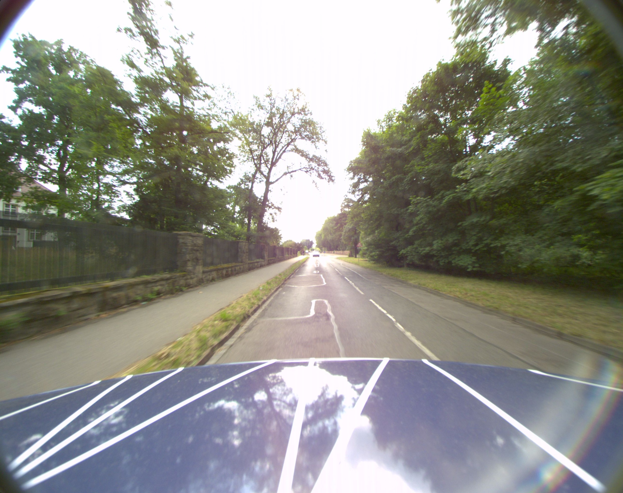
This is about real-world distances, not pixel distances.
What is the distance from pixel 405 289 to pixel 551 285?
21.6 ft

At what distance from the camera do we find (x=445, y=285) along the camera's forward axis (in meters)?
10.7

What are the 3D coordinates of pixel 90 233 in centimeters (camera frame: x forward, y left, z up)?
(468, 476, 32)

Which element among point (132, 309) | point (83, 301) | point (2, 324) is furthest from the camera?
point (132, 309)

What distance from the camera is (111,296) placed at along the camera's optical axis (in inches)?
192

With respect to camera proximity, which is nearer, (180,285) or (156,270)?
(156,270)

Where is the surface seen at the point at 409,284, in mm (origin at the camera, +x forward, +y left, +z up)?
(12059, -5361, -1930)

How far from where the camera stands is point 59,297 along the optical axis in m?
4.36

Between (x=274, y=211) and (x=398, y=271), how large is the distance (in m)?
19.1

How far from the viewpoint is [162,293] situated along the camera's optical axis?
21.5 ft

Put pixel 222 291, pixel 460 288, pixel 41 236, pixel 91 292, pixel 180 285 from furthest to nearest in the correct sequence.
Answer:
pixel 460 288, pixel 222 291, pixel 180 285, pixel 91 292, pixel 41 236

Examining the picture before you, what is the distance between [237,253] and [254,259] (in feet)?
12.7

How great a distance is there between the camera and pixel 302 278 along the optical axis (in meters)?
13.2

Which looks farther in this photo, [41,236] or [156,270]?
[156,270]

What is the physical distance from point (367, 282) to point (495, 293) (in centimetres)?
577

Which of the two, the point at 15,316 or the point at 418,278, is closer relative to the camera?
the point at 15,316

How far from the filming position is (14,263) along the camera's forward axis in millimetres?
3525

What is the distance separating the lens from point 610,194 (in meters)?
4.18

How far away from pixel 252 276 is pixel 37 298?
31.2 feet

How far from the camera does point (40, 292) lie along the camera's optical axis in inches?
152

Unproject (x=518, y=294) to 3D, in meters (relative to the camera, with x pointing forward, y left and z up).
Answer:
(8.62, -8.10, -1.78)

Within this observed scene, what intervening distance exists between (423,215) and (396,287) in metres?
4.77

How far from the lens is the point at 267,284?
9.61 meters
